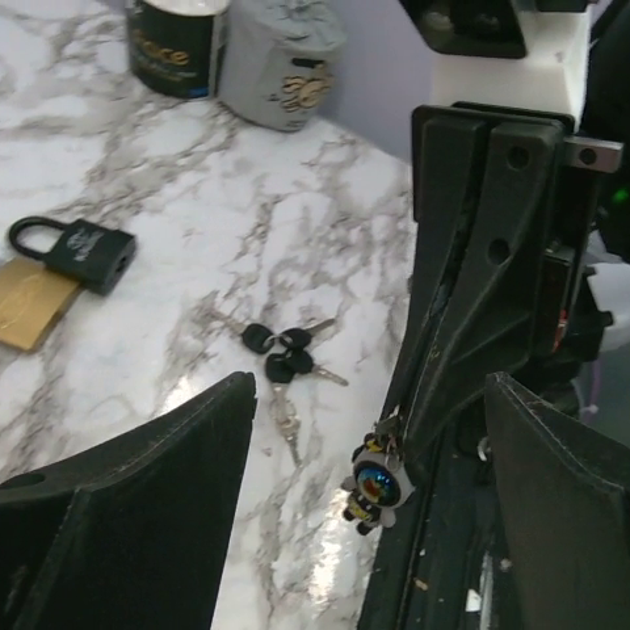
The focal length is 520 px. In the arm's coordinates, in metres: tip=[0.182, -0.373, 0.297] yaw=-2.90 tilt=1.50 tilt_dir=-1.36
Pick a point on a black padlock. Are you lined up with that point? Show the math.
Black padlock: pixel (93, 255)
Spot straight below the gripper: (233, 562)
Gap right in the image ~ -0.151 m
Gap up in the image ~ 0.208 m
Image right, in the arm's axes = (cos(yaw), sin(yaw)) = (cos(-2.90), sin(-2.90)) = (-0.971, -0.239)
Image up, in the arm's axes = (-sin(yaw), cos(yaw)) = (0.239, -0.971)
Move = gap right * image right + gap up * image up = -0.151 * (-0.971, -0.239) + 0.208 * (0.239, -0.971) = (0.196, -0.166) m
Target = tip + move = (0.182, -0.373) + (0.196, -0.166) = (0.378, -0.539) m
Distance to move = sqrt(0.196**2 + (-0.166)**2) = 0.257 m
Lined up (within 0.02 m)? 0.257 >= 0.02, so no
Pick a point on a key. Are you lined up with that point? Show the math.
Key: pixel (298, 360)
Spot straight below the gripper: (233, 562)
Gap right in the image ~ 0.025 m
Gap up in the image ~ 0.162 m
Image right, in the arm's axes = (cos(yaw), sin(yaw)) = (cos(-2.90), sin(-2.90)) = (-0.971, -0.239)
Image up, in the arm's axes = (-sin(yaw), cos(yaw)) = (0.239, -0.971)
Move = gap right * image right + gap up * image up = 0.025 * (-0.971, -0.239) + 0.162 * (0.239, -0.971) = (0.014, -0.163) m
Target = tip + move = (0.182, -0.373) + (0.014, -0.163) = (0.196, -0.536) m
Distance to move = sqrt(0.014**2 + (-0.163)**2) = 0.164 m
Lined up (within 0.02 m)? 0.164 >= 0.02, so no
